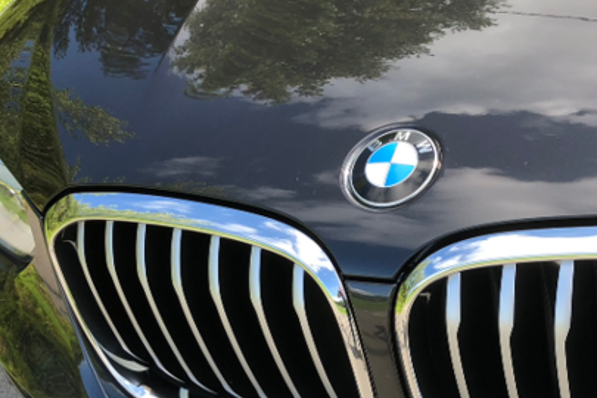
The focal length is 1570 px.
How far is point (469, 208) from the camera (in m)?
1.32
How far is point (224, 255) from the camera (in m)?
1.43
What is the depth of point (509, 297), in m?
1.31
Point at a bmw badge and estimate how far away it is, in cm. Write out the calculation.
Location: (391, 167)
Edge pixels: (342, 190), (438, 146)
Span in pixels = sqrt((438 - 342)^2 + (190 - 146)^2) = 106 px
True span: about 9.2 cm
Distance from the camera = focal length * true span / span in pixels = 1570 * 9.2 / 106 = 136.3 cm
